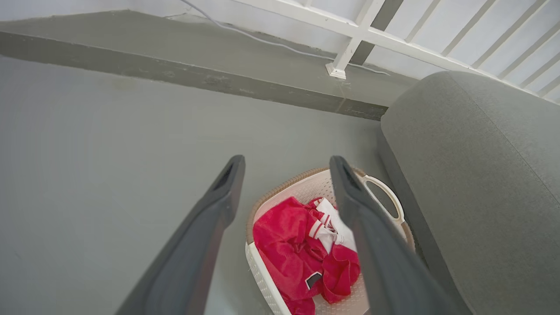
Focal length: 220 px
**How far is the spot at (270, 179) from where the picture was taken? Answer in inches.**
21.2 inches

**I need to know which is nearer the camera, the spot at (233, 293) or the spot at (173, 173).**
the spot at (233, 293)

**The spot at (444, 159) closer than the spot at (298, 27)? (yes/no)**
yes

**For this image, determine the depth of the spot at (299, 93). Answer in inches.**
27.8 inches

**How far is the spot at (505, 121) to the spot at (233, 293)? Answer in inches.**
23.8 inches

**Quick one: depth of the spot at (505, 121)? Answer in inches.**
15.5 inches

